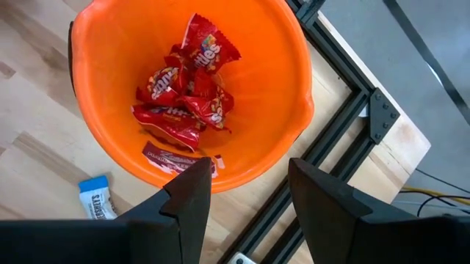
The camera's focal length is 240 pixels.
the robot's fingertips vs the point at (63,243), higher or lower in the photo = Higher
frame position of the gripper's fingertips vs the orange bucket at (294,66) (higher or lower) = Lower
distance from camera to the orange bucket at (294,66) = 19.3cm
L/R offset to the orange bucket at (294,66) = Right: 3.9cm
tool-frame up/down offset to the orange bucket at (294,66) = Up: 3.6cm
